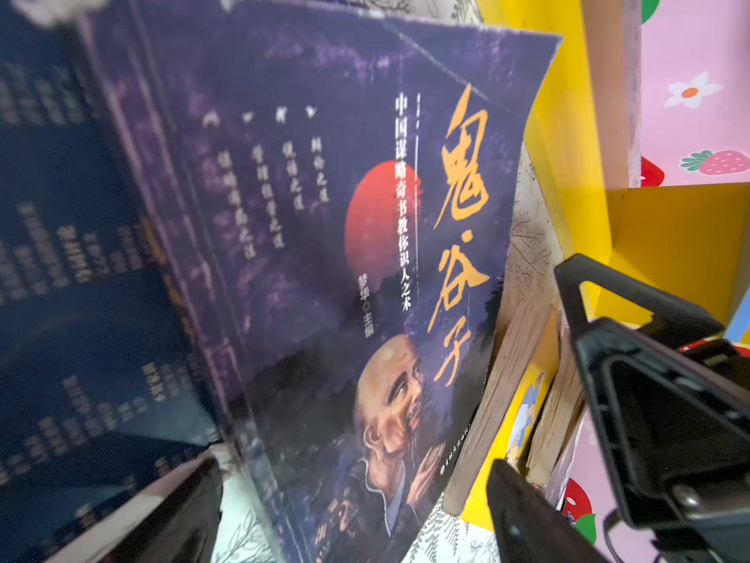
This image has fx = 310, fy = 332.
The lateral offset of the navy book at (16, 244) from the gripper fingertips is 0.063 meters left.
